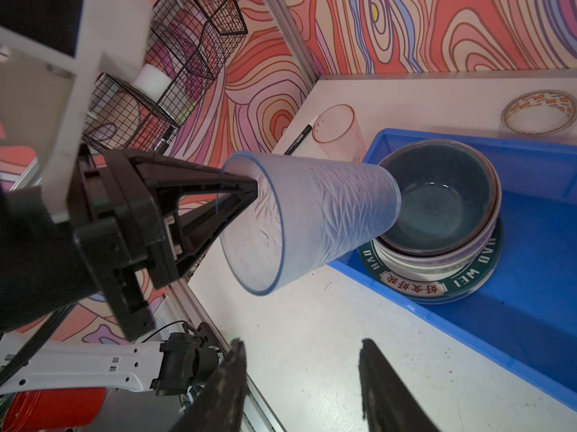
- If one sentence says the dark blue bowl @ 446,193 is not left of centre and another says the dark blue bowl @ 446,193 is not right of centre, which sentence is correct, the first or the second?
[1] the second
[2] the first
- [2]
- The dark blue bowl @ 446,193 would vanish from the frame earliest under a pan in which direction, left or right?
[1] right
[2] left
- [2]
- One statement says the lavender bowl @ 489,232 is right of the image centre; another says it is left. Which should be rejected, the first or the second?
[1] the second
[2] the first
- [1]
